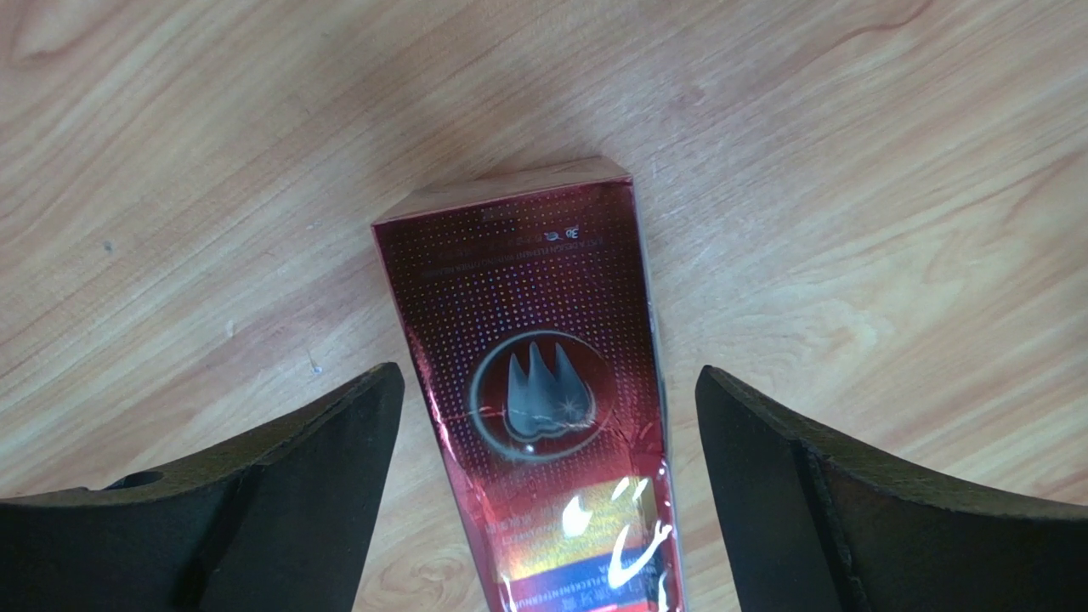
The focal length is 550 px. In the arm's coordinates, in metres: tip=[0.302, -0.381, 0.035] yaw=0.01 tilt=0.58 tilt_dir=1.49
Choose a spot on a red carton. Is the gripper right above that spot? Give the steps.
Red carton: at (537, 383)
Going straight down, the gripper lands at: (549, 381)
Error right in the image ≈ -0.004 m
Error up in the image ≈ 0.007 m
Image right, in the arm's axes = (cos(yaw), sin(yaw)) = (cos(0.01), sin(0.01)) = (1.000, 0.010)
Image up, in the arm's axes = (-sin(yaw), cos(yaw)) = (-0.010, 1.000)
Move = error right × image right + error up × image up = -0.004 × (1.000, 0.010) + 0.007 × (-0.010, 1.000) = (-0.004, 0.007) m
Target = tip + move = (0.302, -0.381) + (-0.004, 0.007) = (0.298, -0.374) m
Distance to move = √((-0.004)² + 0.007²) = 0.008 m
Lined up (within 0.02 m)? 0.008 < 0.02, so yes
